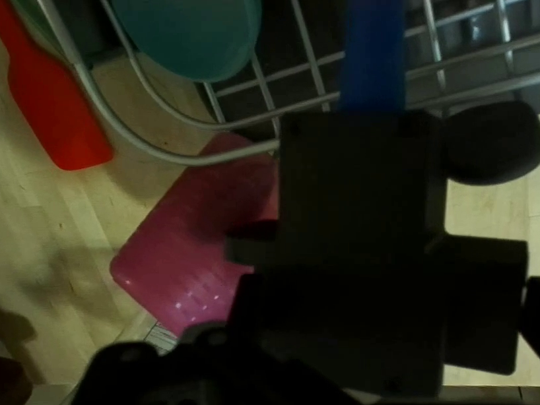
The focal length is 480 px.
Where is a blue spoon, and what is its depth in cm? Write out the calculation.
Position in the image: (373, 55)
Edges: (344, 55), (404, 55)
Size in pixels = 404 − 344 = 60 px
Physical size ≈ 2.0 cm
Distance from the camera = focal length × physical size ÷ size in pixels = 480 × 2.0 ÷ 60 = 16.0 cm
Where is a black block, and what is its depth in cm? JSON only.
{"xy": [358, 192], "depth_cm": 14.6}
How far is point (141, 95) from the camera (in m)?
0.339
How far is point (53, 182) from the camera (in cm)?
39.5
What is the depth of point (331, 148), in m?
0.147
